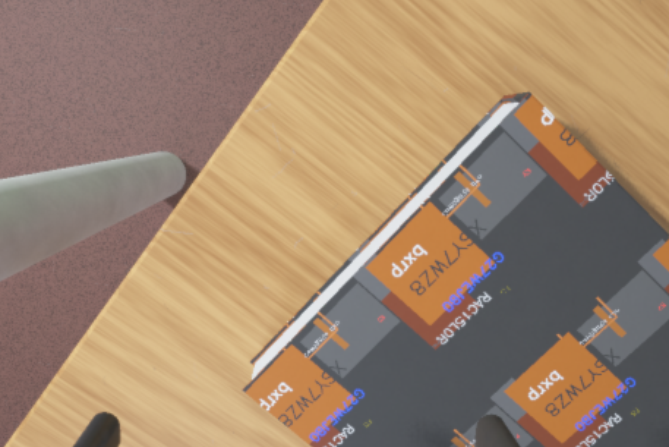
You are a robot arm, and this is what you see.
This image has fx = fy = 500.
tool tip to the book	10.0 cm
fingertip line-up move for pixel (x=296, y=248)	0.2 cm left; 2.0 cm up
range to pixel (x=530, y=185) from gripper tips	11.6 cm
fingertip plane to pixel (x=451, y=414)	6.8 cm
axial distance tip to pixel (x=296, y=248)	9.4 cm
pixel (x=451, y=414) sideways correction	5.8 cm right
